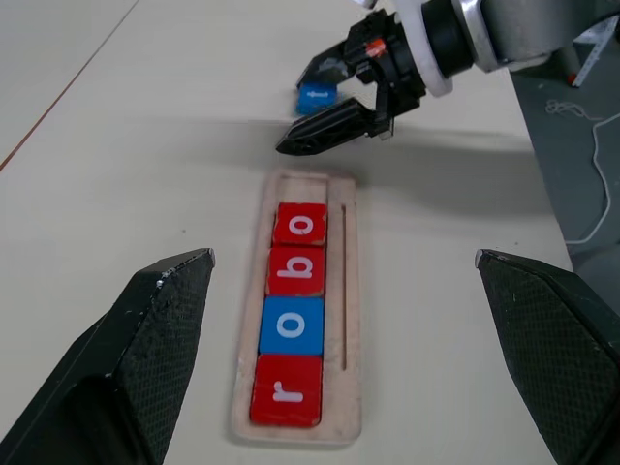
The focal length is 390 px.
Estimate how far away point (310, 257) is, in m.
0.213
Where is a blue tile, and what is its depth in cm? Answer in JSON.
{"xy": [292, 328], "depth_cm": 18.9}
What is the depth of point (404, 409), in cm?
17.8
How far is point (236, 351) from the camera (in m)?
0.189
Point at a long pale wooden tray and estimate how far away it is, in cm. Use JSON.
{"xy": [339, 426], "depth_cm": 16.8}
